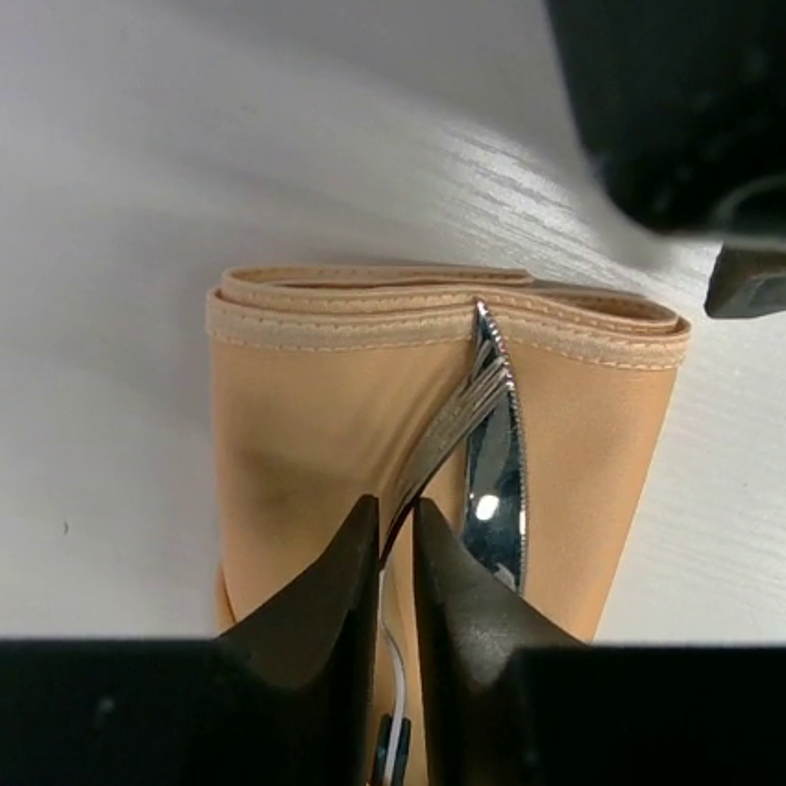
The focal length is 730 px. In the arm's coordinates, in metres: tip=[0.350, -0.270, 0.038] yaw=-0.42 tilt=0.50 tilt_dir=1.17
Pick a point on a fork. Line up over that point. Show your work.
Fork: at (457, 424)
Spot straight below the gripper: (398, 459)
Gap right in the picture ~ 0.012 m
Gap up in the picture ~ 0.017 m
Picture right, in the arm's axes = (cos(yaw), sin(yaw)) = (cos(-0.42), sin(-0.42)) = (0.913, -0.408)
Picture up, in the arm's axes = (-sin(yaw), cos(yaw)) = (0.408, 0.913)
Move = gap right * picture right + gap up * picture up = 0.012 * (0.913, -0.408) + 0.017 * (0.408, 0.913) = (0.018, 0.011) m
Goal = tip + move = (0.350, -0.270) + (0.018, 0.011) = (0.368, -0.259) m
Distance to move = sqrt(0.018**2 + 0.011**2) = 0.021 m
Lined up before the move (within 0.02 m)? 0.021 >= 0.02, so no
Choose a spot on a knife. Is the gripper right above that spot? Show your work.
Knife: at (496, 479)
Spot straight below the gripper: (398, 459)
Gap right in the picture ~ 0.021 m
Gap up in the picture ~ 0.005 m, ignoring height (the point only appears below the landing spot because of the viewpoint)
Picture right, in the arm's axes = (cos(yaw), sin(yaw)) = (cos(-0.42), sin(-0.42)) = (0.913, -0.408)
Picture up, in the arm's axes = (-sin(yaw), cos(yaw)) = (0.408, 0.913)
Move = gap right * picture right + gap up * picture up = 0.021 * (0.913, -0.408) + 0.005 * (0.408, 0.913) = (0.021, -0.004) m
Goal = tip + move = (0.350, -0.270) + (0.021, -0.004) = (0.371, -0.274) m
Distance to move = sqrt(0.021**2 + (-0.004)**2) = 0.021 m
Lined up (within 0.02 m)? 0.021 >= 0.02, so no
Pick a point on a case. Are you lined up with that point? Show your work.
Case: at (319, 396)
Spot straight below the gripper: (398, 459)
Gap right in the picture ~ -0.015 m
Gap up in the picture ~ 0.024 m
Picture right, in the arm's axes = (cos(yaw), sin(yaw)) = (cos(-0.42), sin(-0.42)) = (0.913, -0.408)
Picture up, in the arm's axes = (-sin(yaw), cos(yaw)) = (0.408, 0.913)
Move = gap right * picture right + gap up * picture up = -0.015 * (0.913, -0.408) + 0.024 * (0.408, 0.913) = (-0.004, 0.028) m
Goal = tip + move = (0.350, -0.270) + (-0.004, 0.028) = (0.346, -0.242) m
Distance to move = sqrt((-0.004)**2 + 0.028**2) = 0.028 m
Lined up (within 0.02 m)? 0.028 >= 0.02, so no
